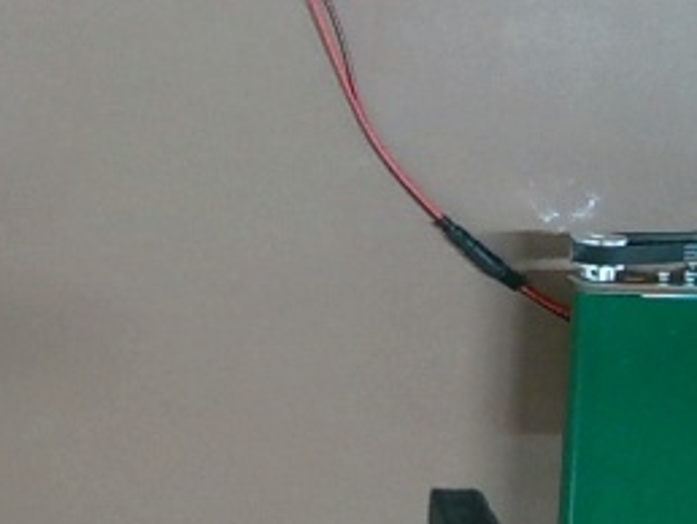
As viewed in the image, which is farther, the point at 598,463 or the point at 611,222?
the point at 611,222

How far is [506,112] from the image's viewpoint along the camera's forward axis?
0.599 meters

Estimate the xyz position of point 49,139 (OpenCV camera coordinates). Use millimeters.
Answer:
(-166, -68, 565)

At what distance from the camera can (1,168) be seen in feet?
1.853

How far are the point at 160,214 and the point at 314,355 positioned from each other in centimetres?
12.0

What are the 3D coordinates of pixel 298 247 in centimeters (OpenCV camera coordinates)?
(-2.9, -0.9, 59.9)

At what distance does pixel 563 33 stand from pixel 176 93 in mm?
217

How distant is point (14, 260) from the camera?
577 mm

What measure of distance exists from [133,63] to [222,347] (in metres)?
0.169

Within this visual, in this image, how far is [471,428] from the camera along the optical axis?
638mm

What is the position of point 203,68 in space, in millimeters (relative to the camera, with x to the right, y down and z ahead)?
(-80, -107, 569)

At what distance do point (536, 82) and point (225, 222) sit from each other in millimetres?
191

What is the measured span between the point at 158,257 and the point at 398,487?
7.65 inches

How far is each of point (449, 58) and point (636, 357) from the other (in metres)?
0.184

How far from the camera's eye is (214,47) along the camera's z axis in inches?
22.34

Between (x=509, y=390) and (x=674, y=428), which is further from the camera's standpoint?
(x=509, y=390)

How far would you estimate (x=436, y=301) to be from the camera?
2.027ft

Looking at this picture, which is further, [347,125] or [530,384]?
[530,384]

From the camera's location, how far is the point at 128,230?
1.914ft

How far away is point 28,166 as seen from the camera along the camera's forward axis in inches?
22.31

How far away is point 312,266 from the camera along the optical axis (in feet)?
1.978
